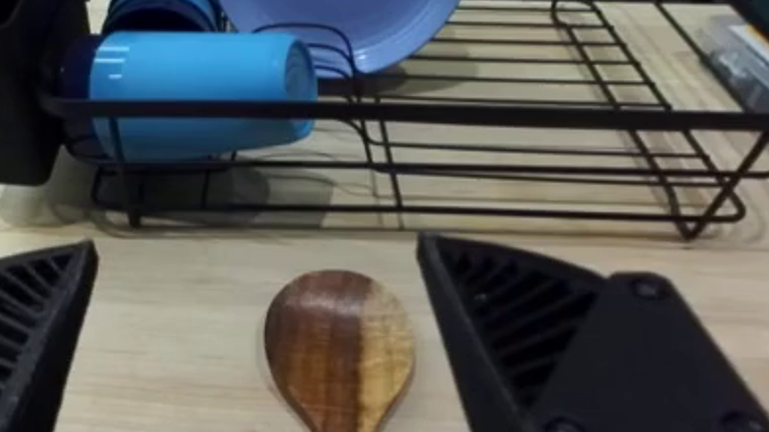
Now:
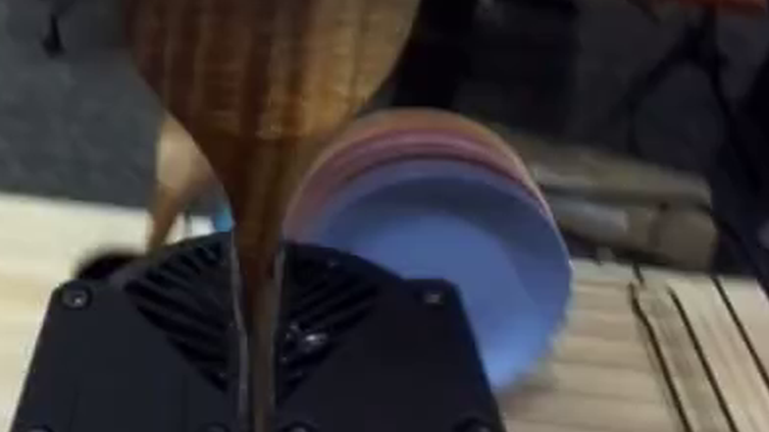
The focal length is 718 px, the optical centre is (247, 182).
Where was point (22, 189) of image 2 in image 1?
out of view
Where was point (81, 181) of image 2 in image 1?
hidden
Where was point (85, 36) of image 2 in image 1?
hidden
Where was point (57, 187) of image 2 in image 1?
hidden
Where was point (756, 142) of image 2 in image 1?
hidden
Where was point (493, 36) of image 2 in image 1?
out of view
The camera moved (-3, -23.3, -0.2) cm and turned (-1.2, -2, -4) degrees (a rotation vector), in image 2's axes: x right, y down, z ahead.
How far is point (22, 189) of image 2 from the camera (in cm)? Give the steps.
Same point in image 1: out of view, so can't triangulate
Depth by eye ~ 212.1 cm
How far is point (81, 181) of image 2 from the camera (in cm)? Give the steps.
Same point in image 1: hidden, so can't triangulate
Depth by eye ~ 216.4 cm
